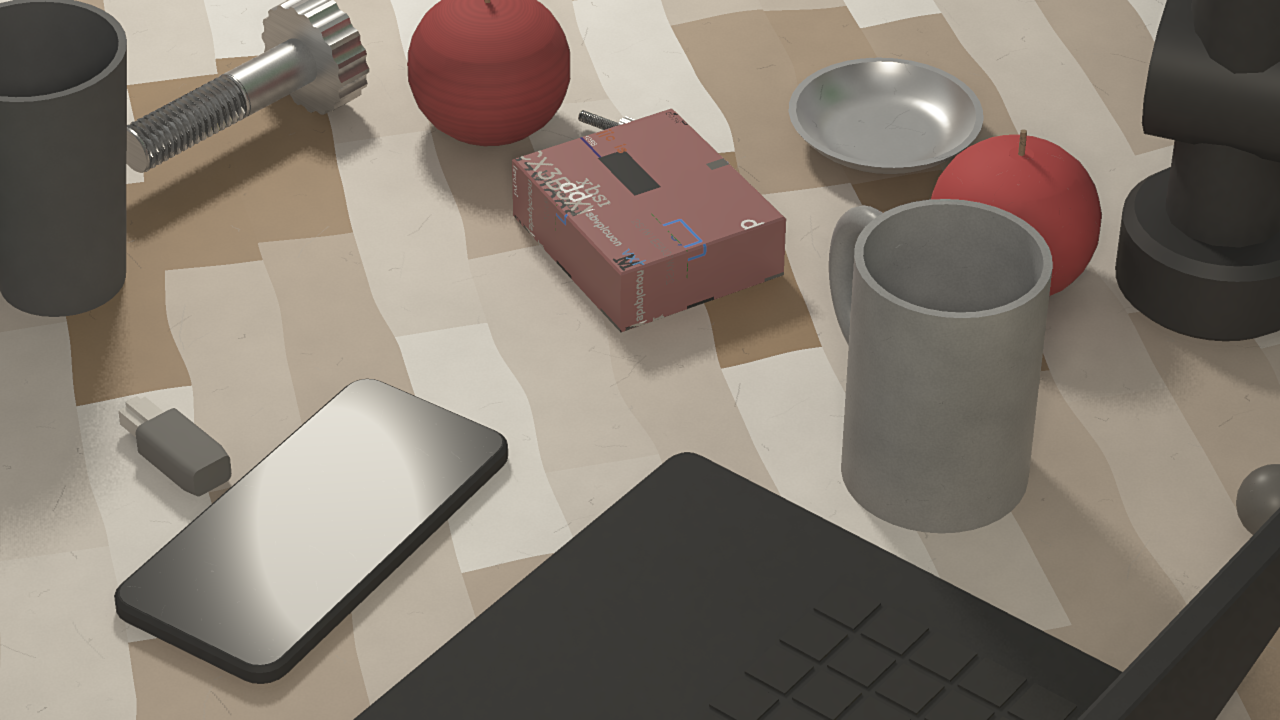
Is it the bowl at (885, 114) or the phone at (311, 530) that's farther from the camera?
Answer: bowl
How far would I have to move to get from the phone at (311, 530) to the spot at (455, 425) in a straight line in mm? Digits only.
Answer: 73
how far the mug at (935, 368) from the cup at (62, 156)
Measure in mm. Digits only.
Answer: 325
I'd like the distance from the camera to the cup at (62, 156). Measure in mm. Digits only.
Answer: 1113
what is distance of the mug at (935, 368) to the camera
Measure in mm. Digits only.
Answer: 1029
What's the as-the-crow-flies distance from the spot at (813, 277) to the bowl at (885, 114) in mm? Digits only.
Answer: 110
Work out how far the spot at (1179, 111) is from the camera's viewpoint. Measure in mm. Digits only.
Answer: 1110
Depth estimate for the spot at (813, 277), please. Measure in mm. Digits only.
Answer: 1187
